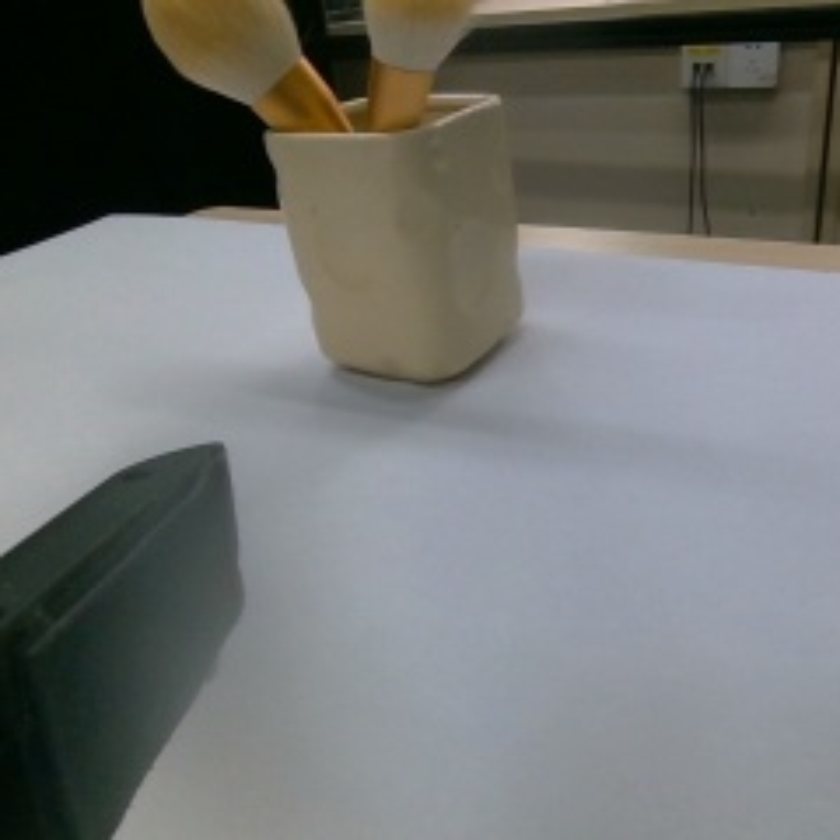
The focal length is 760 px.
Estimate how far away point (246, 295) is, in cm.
45.8
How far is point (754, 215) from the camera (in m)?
1.47
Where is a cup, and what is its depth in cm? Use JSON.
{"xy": [393, 201], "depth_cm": 28.7}
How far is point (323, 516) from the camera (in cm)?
26.5
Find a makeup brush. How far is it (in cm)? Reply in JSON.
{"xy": [229, 40], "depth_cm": 27.2}
